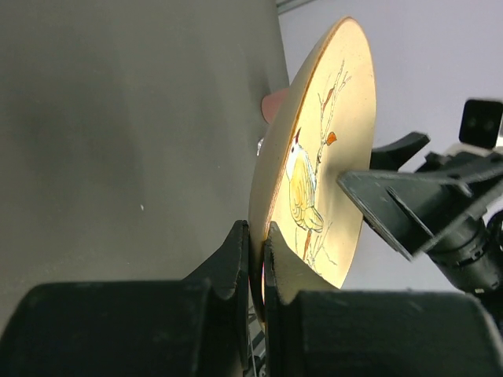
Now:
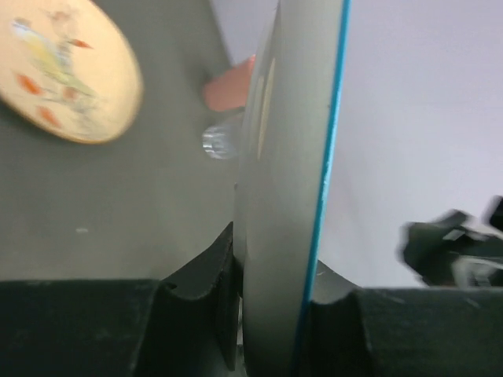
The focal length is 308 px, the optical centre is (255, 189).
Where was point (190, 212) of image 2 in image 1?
[235, 215]
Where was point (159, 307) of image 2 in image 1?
on the gripper
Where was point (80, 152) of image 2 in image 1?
[153, 137]
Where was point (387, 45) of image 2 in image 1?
[448, 84]
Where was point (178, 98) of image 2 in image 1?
[239, 106]
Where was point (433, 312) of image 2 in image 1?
on the gripper
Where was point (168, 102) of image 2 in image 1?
[231, 108]
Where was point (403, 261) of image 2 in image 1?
moved
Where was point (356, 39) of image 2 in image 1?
[416, 75]
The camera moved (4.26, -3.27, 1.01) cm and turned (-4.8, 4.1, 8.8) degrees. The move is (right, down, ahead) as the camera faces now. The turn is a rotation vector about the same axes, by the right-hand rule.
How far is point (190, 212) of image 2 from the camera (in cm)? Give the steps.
In image 1: (235, 215)
Lens distortion: small
With the camera's turn undone = (235, 215) rotated by (4.8, -4.1, -8.8) degrees = (215, 194)
Disparity in x = 215 - 190 = 25 px
Pixels from centre = 215 - 255 = -40 px
Depth = (focal length * move right - pixels from centre * move ahead) / disparity = (308 * 4.26 - (-40) * 1.01) / 25 = (1312.08 - (-40.4)) / 25 = 1352.48 / 25 = 54.1 cm
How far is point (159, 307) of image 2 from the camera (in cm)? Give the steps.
In image 1: it moves with the camera, so can't triangulate
Depth ~ 3.6 cm
